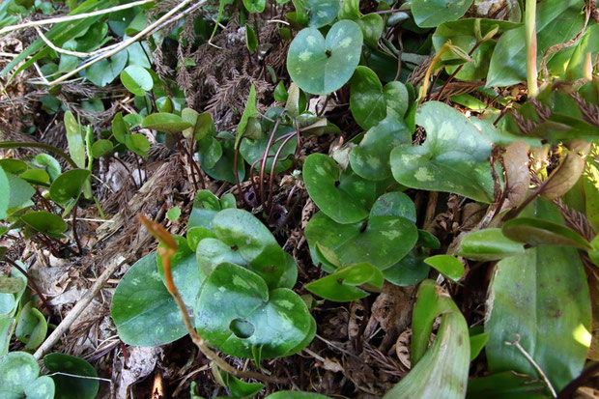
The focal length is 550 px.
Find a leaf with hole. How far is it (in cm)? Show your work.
Location: (249, 314)
Endpoints: (199, 297), (307, 334)
Size in the image = sqrt((307 - 199)**2 + (334 - 297)**2) = 114 px
Real size ~ 7.5 cm
Distance from the camera = focal length * real size / size in the image = 550 * 7.5 / 114 = 36.2 cm
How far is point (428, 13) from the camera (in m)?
0.45
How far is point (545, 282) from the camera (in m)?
0.34
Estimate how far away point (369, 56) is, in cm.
50.8
